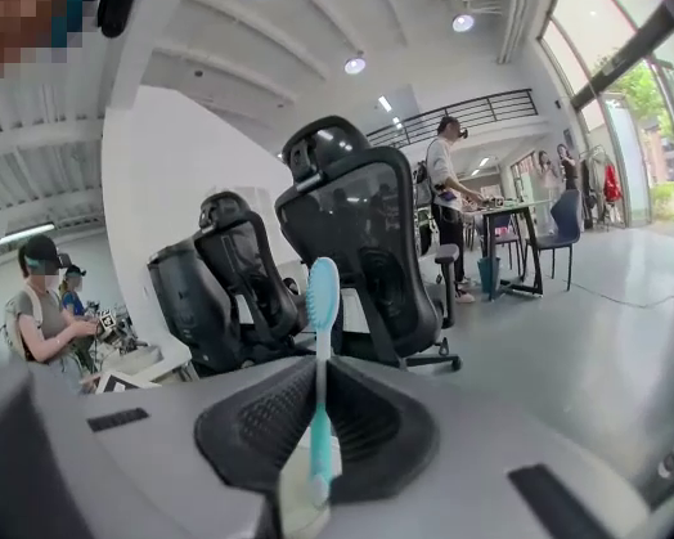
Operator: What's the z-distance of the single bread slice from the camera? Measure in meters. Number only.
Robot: Not found.
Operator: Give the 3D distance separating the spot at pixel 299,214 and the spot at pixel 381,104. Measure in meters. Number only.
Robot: 6.013
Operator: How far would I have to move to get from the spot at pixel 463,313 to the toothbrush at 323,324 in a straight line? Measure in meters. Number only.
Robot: 1.715
